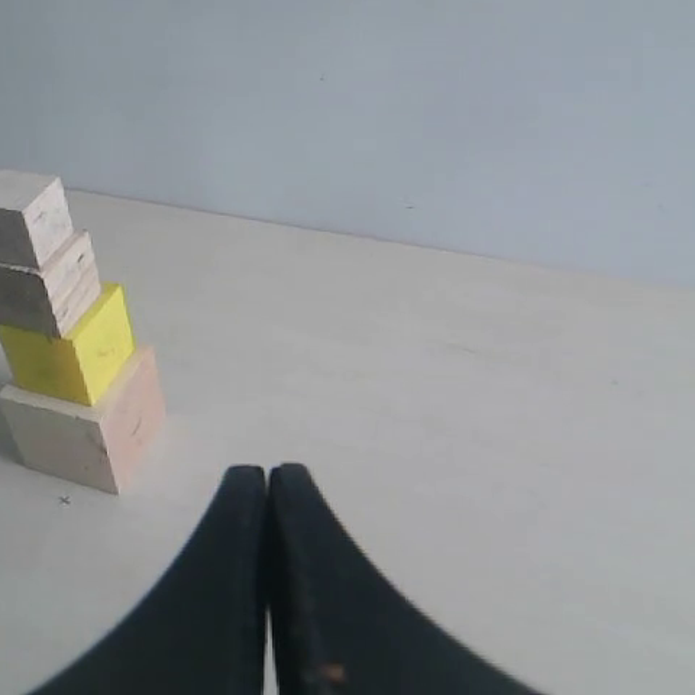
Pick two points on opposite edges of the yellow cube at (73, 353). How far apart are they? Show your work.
True size ≈ 8.2 cm
Opposite edges: (14, 376), (130, 332)
Apparent size = √((130 - 14)² + (376 - 332)²) = 124 px
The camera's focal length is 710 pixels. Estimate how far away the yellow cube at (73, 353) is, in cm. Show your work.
Depth = focal length × true size / apparent size = 710 × 8.2 / 124 = 47.0 cm
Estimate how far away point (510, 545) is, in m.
0.473
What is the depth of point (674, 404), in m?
0.555
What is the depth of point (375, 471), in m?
0.521
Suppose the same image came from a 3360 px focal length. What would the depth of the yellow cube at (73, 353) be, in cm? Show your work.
Depth = focal length × true size / apparent size = 3360 × 8.2 / 124 = 222.2 cm
